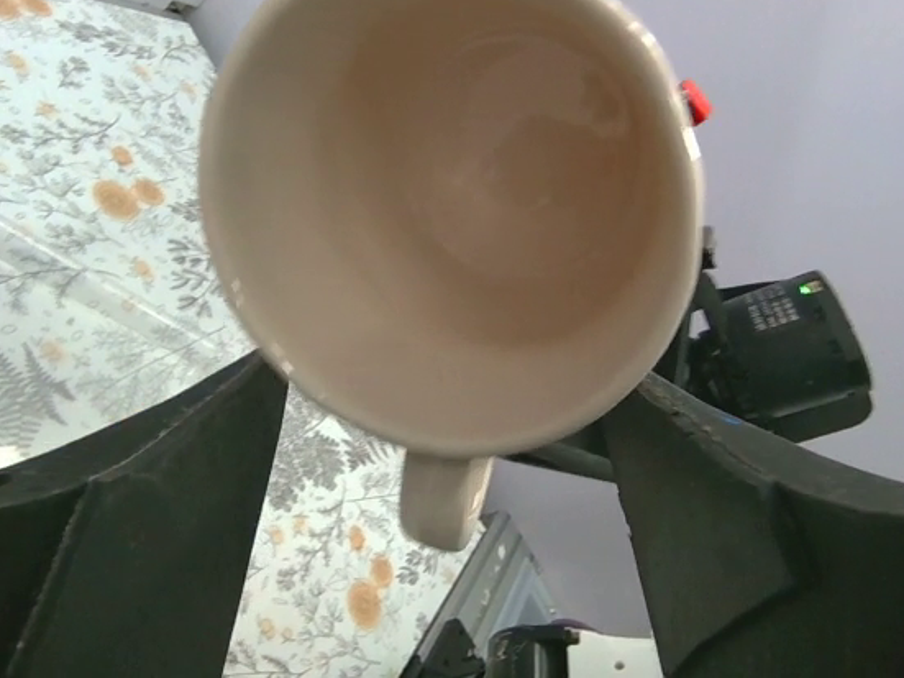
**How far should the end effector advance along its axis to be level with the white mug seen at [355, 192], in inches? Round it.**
1 inch

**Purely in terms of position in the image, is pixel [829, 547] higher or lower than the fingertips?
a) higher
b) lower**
b

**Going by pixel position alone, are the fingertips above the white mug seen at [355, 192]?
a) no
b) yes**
a

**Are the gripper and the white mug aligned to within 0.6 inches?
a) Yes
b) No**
b

